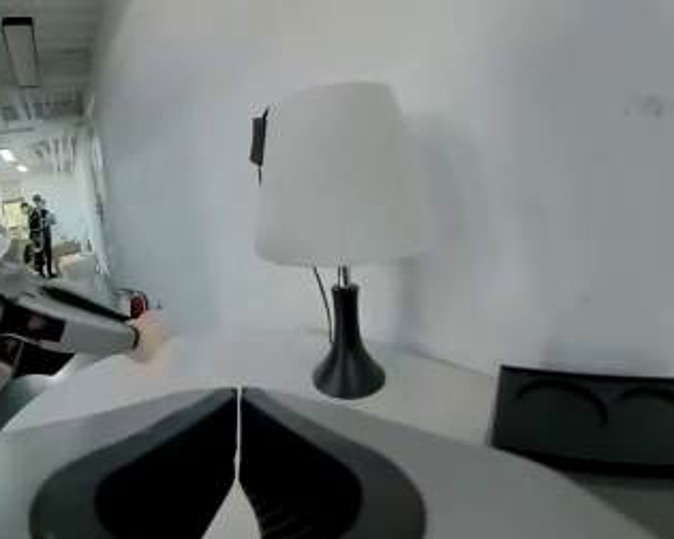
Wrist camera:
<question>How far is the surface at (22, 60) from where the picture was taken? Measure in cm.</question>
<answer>127.4cm</answer>
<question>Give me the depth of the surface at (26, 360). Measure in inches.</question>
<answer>7.5in</answer>
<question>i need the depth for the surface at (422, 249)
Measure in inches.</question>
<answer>12.4in</answer>
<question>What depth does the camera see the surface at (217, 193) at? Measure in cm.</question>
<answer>83.9cm</answer>
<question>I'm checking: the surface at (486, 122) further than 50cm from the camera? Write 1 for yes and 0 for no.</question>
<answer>0</answer>
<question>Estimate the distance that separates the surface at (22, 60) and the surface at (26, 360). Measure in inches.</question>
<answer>106.7in</answer>
